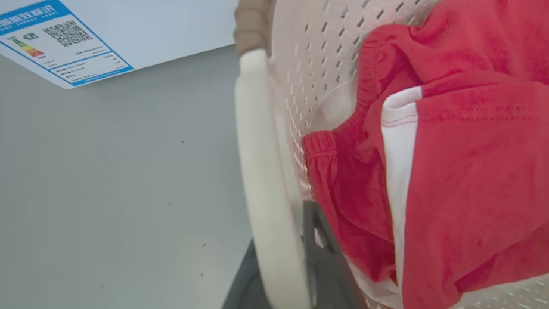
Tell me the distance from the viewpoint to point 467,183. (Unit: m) 0.146 m.
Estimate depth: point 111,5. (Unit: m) 0.224 m.
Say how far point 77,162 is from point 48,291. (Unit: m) 0.142 m.
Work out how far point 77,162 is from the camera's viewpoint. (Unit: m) 0.335 m.
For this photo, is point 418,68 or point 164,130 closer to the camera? Point 418,68.
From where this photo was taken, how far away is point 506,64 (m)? 0.168 m.
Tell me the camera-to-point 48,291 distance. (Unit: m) 0.310 m.
